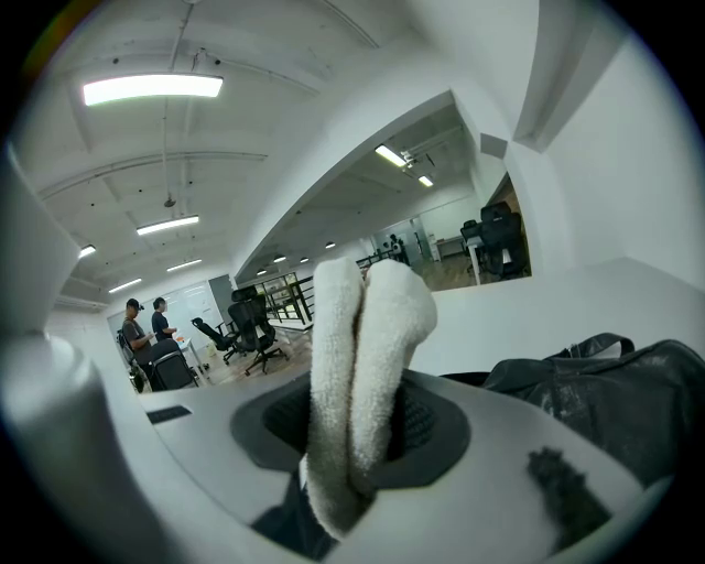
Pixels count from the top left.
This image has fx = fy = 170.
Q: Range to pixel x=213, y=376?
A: 2.22 m
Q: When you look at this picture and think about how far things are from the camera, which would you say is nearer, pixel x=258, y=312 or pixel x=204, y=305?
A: pixel x=258, y=312
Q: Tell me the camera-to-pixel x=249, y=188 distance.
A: 3.10 m
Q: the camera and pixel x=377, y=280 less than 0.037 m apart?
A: no
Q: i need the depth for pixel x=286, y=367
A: 1.98 m
